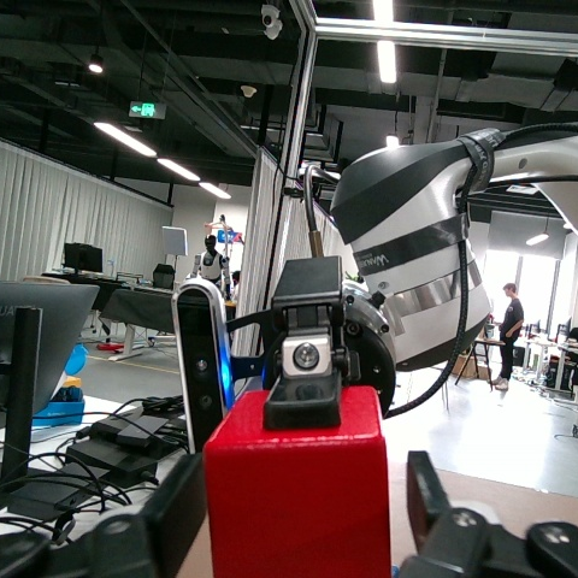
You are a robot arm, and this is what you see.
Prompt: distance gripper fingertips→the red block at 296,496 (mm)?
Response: Estimated at 27 mm.

